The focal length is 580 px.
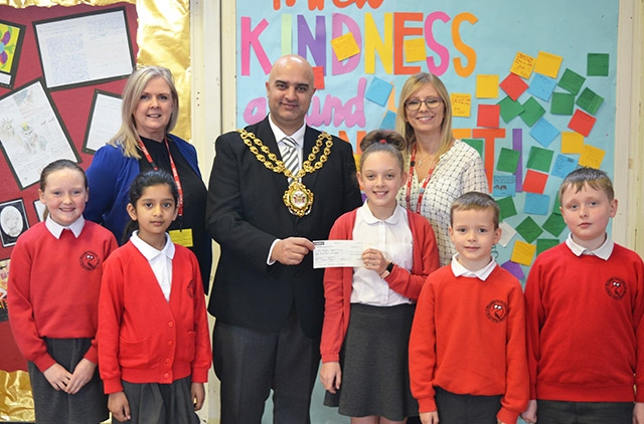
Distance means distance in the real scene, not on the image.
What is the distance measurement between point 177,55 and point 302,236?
158cm

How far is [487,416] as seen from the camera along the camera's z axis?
202cm

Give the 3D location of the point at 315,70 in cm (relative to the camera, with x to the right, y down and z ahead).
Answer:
(-4, -80, 326)

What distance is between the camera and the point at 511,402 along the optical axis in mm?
1985

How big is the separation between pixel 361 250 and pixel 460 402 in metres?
0.64

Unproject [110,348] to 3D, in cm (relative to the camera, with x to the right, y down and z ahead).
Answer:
(-76, 49, 208)

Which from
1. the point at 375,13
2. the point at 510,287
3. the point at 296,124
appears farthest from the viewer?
the point at 375,13

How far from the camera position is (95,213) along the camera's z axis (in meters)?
2.41

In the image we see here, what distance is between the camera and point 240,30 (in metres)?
3.29

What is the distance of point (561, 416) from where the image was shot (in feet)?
6.74

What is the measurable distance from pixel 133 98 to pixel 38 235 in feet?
2.21

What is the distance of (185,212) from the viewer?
2482 millimetres

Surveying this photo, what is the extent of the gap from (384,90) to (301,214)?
1256 mm

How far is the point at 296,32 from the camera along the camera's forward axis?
10.7 feet

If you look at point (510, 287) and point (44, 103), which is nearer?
point (510, 287)

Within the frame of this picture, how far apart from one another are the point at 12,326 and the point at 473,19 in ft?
8.92

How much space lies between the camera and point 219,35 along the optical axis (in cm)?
328

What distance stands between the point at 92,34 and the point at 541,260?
2.72 metres

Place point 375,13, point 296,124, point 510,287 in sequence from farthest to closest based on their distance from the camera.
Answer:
point 375,13
point 296,124
point 510,287

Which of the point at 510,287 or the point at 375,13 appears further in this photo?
the point at 375,13

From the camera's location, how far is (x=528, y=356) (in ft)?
6.77

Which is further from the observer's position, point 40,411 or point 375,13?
point 375,13

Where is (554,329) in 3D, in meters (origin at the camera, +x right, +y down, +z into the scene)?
(0.83, 0.42, 2.06)
